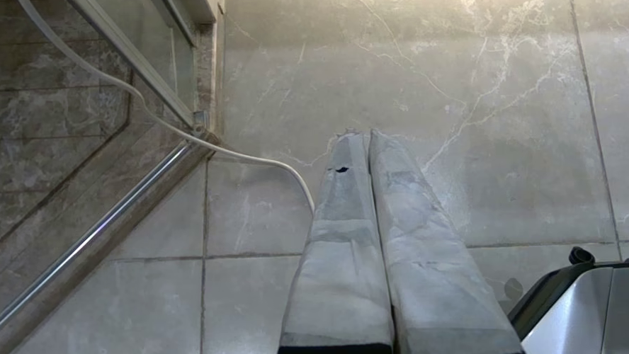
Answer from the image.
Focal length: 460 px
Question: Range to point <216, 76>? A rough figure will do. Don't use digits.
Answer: Sixty-eight centimetres

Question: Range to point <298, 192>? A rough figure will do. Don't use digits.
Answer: Sixty-six centimetres

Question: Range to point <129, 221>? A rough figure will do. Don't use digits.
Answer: Sixty-four centimetres

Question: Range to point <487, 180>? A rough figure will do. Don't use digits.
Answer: Sixty-six centimetres

